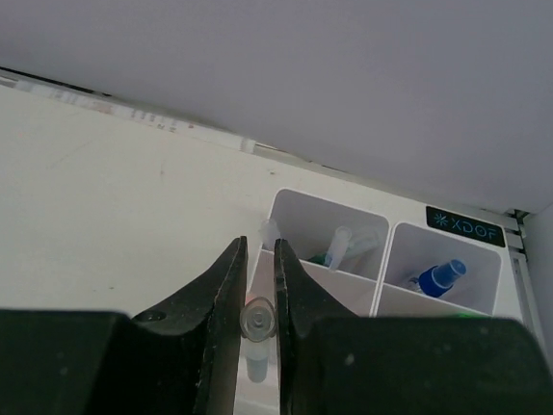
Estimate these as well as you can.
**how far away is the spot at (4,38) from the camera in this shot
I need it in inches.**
18.5in from the camera.

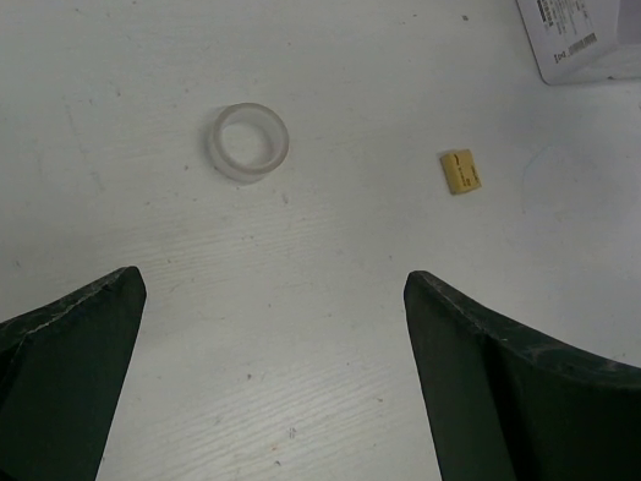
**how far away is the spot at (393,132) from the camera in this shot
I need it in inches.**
14.8in from the camera.

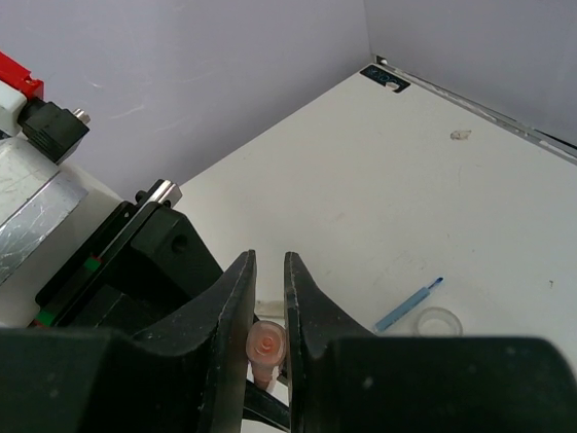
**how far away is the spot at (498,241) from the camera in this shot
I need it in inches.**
18.7in from the camera.

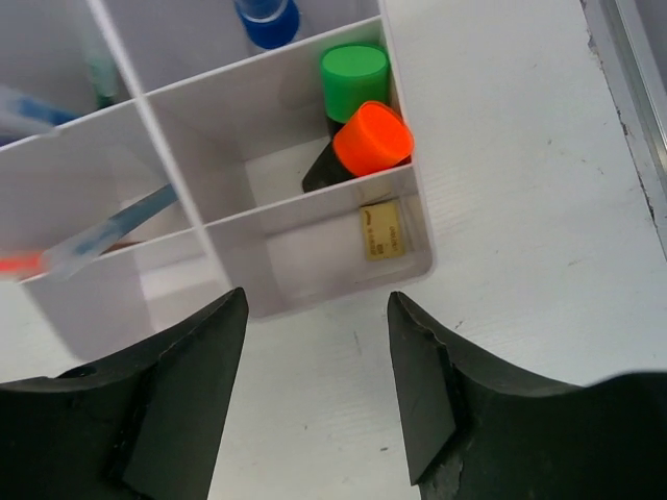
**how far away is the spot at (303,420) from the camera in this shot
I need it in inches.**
10.4in from the camera.

